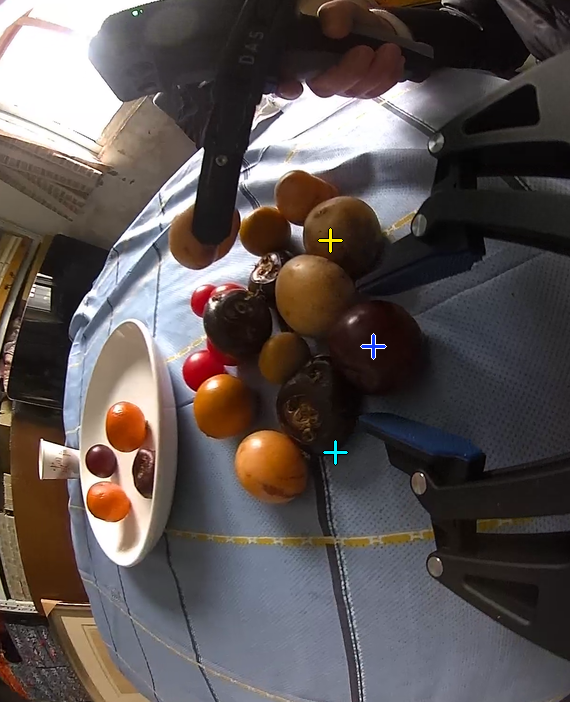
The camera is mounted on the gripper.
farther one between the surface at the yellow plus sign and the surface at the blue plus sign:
surface at the yellow plus sign
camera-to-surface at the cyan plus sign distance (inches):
6
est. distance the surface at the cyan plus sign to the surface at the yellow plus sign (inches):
4
